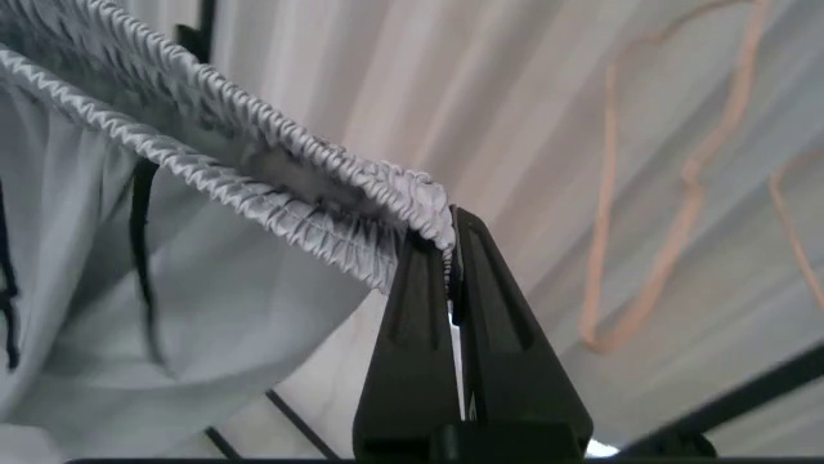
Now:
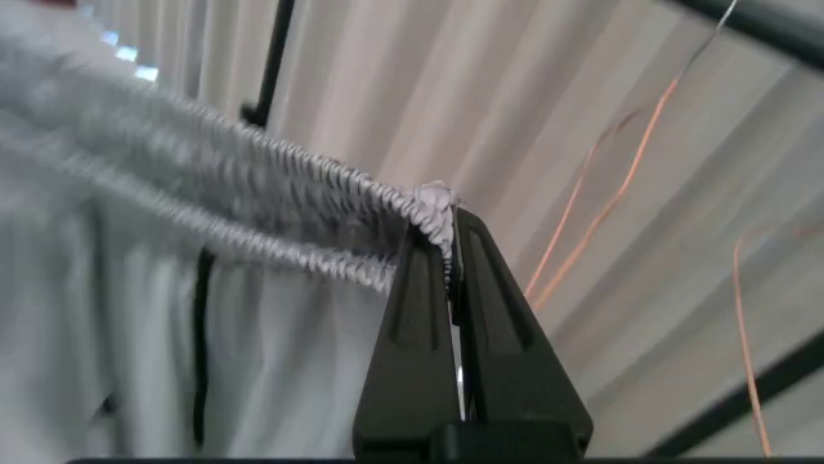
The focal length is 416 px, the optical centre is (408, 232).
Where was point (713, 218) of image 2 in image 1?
[729, 144]
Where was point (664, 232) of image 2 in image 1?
[673, 163]
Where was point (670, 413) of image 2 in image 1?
[670, 347]
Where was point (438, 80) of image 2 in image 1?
[416, 0]
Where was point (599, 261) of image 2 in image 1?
[601, 197]
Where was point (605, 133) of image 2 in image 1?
[611, 53]
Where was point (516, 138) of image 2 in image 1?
[509, 65]
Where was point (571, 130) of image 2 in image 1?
[571, 52]
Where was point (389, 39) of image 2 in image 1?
out of view
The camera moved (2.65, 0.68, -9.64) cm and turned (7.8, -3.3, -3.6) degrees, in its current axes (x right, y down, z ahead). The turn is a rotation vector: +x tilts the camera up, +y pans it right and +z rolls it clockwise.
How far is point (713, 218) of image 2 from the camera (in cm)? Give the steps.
Match in image 1: (729, 144)
Lens distortion: small
Corrected for the turn = (729, 144) rotated by (-7.8, 3.3, 3.6) degrees = (767, 221)
Parallax in x = 767 - 713 = 54 px
Pixels from centre = 767 - 408 = 359 px
Depth = (focal length * move right - pixels from centre * move ahead) / parallax = (416 * 2.65 - 359 * (-9.64)) / 54 = (1102.4 - (-3460.76)) / 54 = 4563.16 / 54 = 84.5 cm
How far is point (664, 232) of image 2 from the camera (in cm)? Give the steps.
Match in image 1: (673, 163)
Lens distortion: small
Corrected for the turn = (673, 163) rotated by (-7.8, 3.3, 3.6) degrees = (707, 237)
Parallax in x = 707 - 664 = 43 px
Pixels from centre = 707 - 408 = 299 px
Depth = (focal length * move right - pixels from centre * move ahead) / parallax = (416 * 2.65 - 299 * (-9.64)) / 43 = (1102.4 - (-2882.36)) / 43 = 3984.76 / 43 = 92.7 cm
